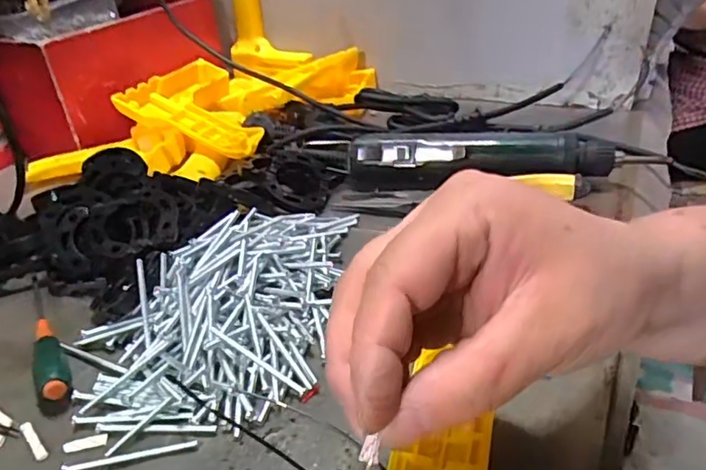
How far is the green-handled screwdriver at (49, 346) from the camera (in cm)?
33.9
